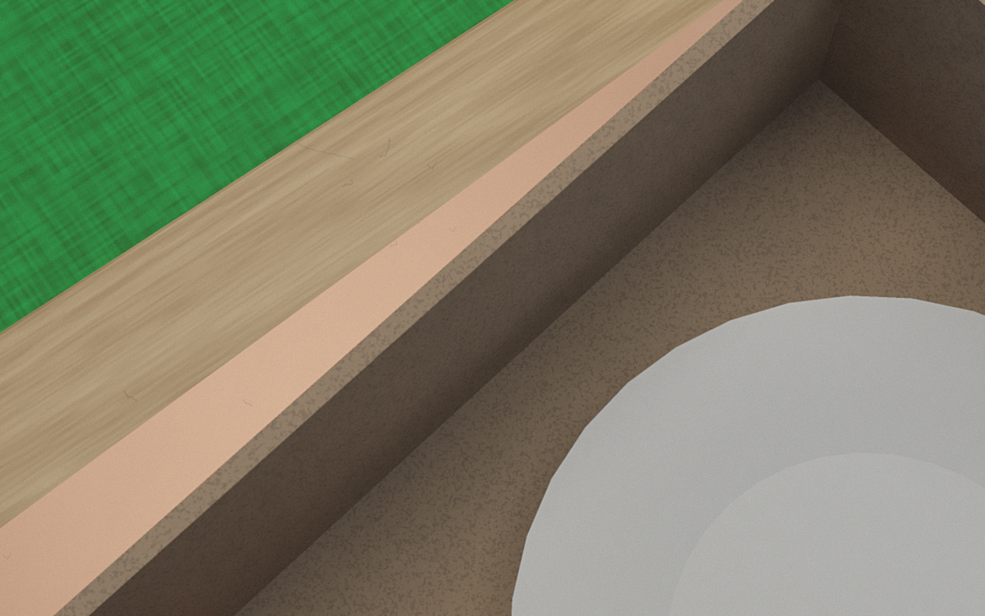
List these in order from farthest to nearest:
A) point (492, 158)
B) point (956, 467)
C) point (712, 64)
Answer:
1. point (492, 158)
2. point (956, 467)
3. point (712, 64)

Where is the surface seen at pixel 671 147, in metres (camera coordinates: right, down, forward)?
(0.061, -0.054, 0.596)

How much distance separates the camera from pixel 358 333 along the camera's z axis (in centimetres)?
65.3

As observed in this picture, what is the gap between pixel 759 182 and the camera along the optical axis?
26.23 inches

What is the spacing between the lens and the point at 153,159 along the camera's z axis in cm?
139.7

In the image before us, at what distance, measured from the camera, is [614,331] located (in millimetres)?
648

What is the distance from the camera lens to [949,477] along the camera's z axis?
2.040 ft

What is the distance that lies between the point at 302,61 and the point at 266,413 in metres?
0.818

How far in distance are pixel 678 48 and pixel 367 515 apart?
220 mm

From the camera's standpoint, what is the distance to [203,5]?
1.443m

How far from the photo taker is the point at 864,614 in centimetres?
60.6

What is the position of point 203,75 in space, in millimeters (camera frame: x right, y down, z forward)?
(-233, -187, 1421)

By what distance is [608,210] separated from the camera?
595 mm

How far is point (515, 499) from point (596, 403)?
46 millimetres

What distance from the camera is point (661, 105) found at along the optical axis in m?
0.553

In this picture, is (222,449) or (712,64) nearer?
(712,64)

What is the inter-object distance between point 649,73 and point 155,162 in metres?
0.782

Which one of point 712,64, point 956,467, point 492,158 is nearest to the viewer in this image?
point 712,64

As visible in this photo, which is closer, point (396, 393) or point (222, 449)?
point (396, 393)

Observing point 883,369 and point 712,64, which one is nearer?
point 712,64

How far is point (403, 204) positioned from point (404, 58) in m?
0.768

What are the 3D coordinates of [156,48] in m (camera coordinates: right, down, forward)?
(-0.273, -0.210, 1.430)

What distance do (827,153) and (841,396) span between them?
100mm
